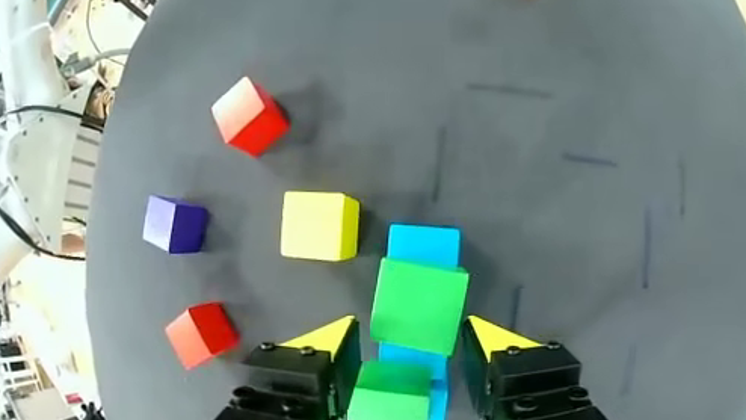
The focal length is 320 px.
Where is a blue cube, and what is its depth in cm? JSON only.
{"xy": [423, 245], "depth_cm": 13.2}
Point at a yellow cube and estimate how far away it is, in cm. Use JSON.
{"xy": [319, 222], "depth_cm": 13.7}
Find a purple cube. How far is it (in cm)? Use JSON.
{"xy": [175, 224], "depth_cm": 14.4}
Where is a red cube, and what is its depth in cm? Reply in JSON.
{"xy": [203, 333], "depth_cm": 13.6}
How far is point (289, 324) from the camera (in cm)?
16.1
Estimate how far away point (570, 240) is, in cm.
15.8
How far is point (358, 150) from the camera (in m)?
0.171
